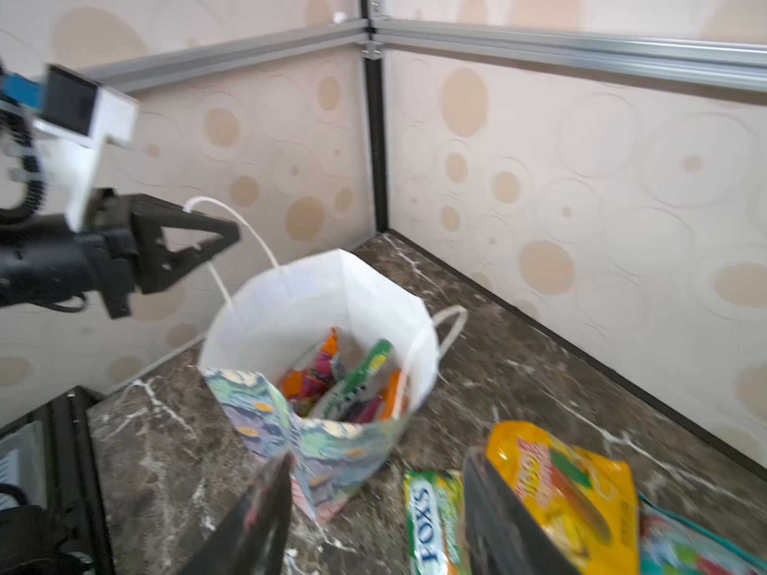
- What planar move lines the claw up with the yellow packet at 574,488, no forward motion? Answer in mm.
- 233 mm right and 280 mm down
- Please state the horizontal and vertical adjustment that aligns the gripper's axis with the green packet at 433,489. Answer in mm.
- 76 mm right and 325 mm down
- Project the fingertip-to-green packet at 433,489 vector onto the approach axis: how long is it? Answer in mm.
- 199 mm
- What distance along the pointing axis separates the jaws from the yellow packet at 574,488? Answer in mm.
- 171 mm
